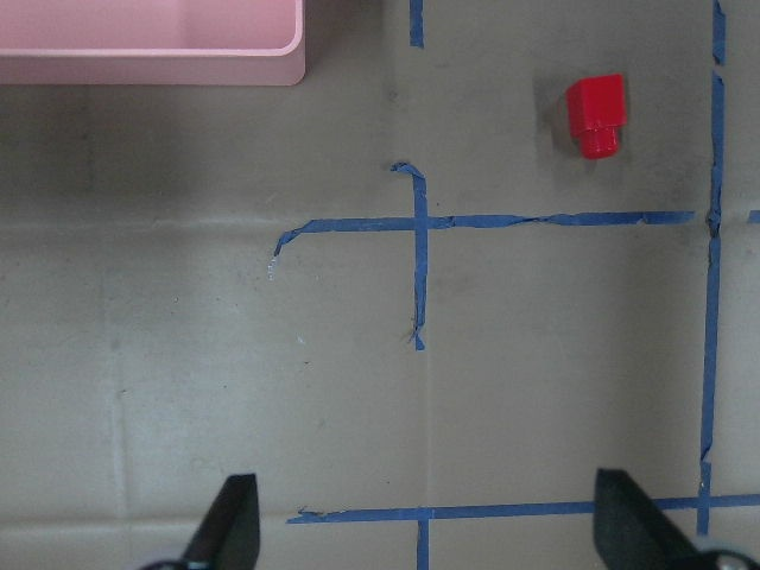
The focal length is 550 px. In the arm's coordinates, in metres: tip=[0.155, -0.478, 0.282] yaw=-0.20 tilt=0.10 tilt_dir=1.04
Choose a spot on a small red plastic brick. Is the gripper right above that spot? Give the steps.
Small red plastic brick: at (595, 97)
Going straight down, the gripper lands at: (388, 349)
Error right in the picture ≈ 0.153 m
Error up in the picture ≈ 0.186 m
Picture right, in the arm's axes = (cos(yaw), sin(yaw)) = (cos(-0.20), sin(-0.20)) = (0.980, -0.199)
Picture up, in the arm's axes = (-sin(yaw), cos(yaw)) = (0.199, 0.980)
Move = error right × picture right + error up × picture up = 0.153 × (0.980, -0.199) + 0.186 × (0.199, 0.980) = (0.187, 0.152) m
Target = tip + move = (0.155, -0.478) + (0.187, 0.152) = (0.342, -0.326) m
Length of the move = √(0.187² + 0.152²) = 0.241 m
Lined up (within 0.02 m)? 0.241 ≥ 0.02, so no
